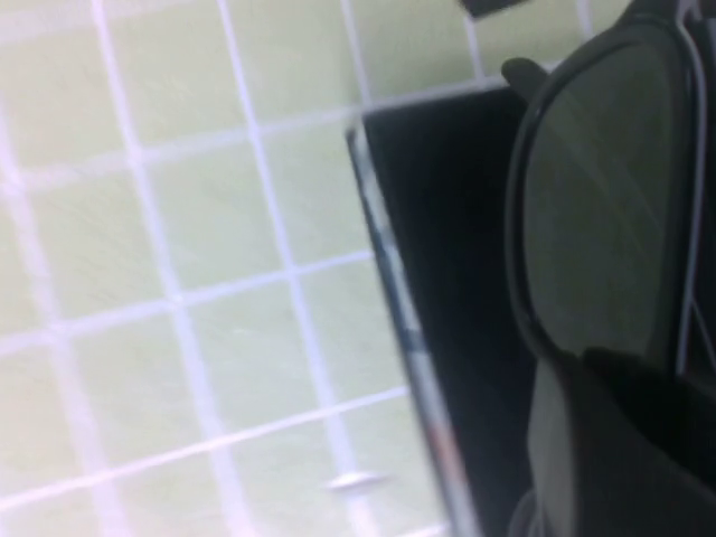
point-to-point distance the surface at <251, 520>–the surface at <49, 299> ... 10.3 cm
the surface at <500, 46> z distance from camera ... 24.2 cm
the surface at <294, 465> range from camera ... 23.7 cm
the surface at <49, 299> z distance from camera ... 23.6 cm
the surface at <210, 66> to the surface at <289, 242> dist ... 7.0 cm
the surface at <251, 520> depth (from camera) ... 23.6 cm
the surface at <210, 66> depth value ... 24.4 cm
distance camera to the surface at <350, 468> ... 23.8 cm
